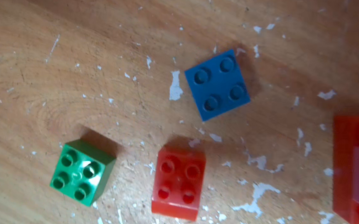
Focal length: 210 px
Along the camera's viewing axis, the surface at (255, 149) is 15 centimeters out.
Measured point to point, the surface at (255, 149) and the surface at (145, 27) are 11 centimeters apart.
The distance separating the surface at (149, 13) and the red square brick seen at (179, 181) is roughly 11 centimeters.
